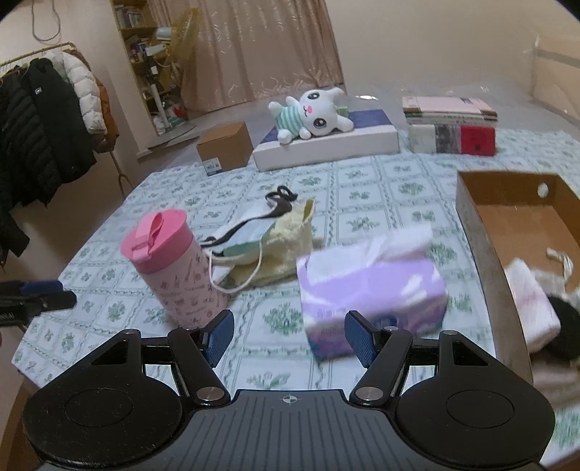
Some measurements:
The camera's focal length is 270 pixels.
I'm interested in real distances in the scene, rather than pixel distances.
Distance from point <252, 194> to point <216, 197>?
approx. 96 millimeters
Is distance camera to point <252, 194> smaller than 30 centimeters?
no
